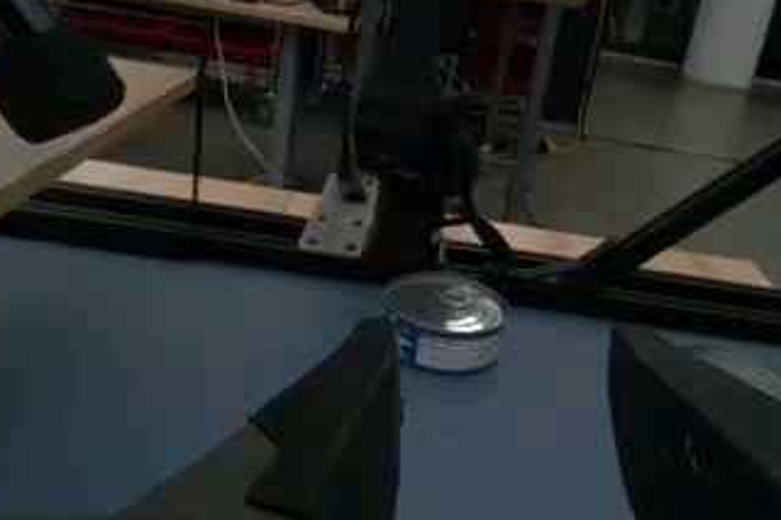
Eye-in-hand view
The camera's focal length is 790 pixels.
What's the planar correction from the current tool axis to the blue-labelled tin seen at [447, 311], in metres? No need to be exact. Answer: 0.01 metres left / 0.18 metres down
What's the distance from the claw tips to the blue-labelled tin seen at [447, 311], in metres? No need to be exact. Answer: 0.42 metres
